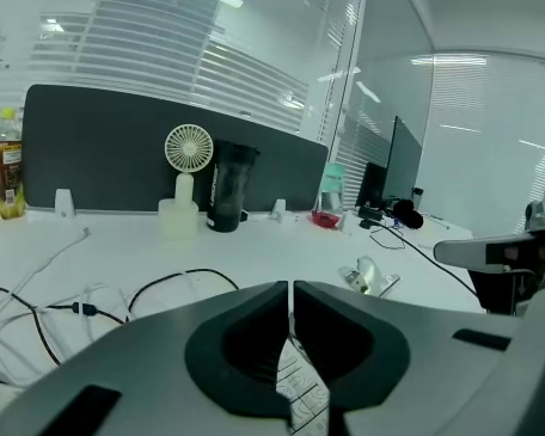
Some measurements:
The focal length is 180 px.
Compute the norm of the vector from point (310, 79) to point (265, 88).
1. 39 centimeters
2. 81 centimeters
3. 18 centimeters
=> 3
what is distance of point (201, 221) to the camera
1. 5 centimeters
2. 20 centimeters
3. 10 centimeters
4. 42 centimeters
=> 4
What is the distance between point (363, 258) and point (282, 251), measured point to point?
1. 4 centimeters
2. 2 centimeters
3. 8 centimeters
4. 16 centimeters
=> 4
If I'm looking through this camera, how far away is point (282, 251)?
1. 22 centimeters
2. 106 centimeters
3. 63 centimeters
4. 38 centimeters
=> 4
How far away from the viewer does point (265, 88) sit?
1. 44 centimeters
2. 24 centimeters
=> 1
